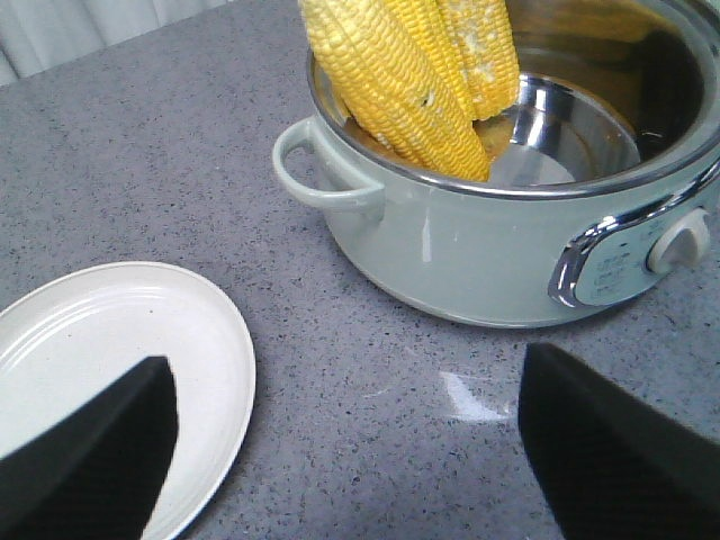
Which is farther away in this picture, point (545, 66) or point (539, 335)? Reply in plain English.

Point (545, 66), it's more distant.

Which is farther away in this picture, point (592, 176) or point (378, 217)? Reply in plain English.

Point (592, 176), it's more distant.

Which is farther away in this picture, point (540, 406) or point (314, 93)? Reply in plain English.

Point (314, 93), it's more distant.

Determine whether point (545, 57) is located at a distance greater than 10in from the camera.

yep

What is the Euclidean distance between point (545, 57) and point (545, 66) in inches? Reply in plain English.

Estimated: 0.3in.

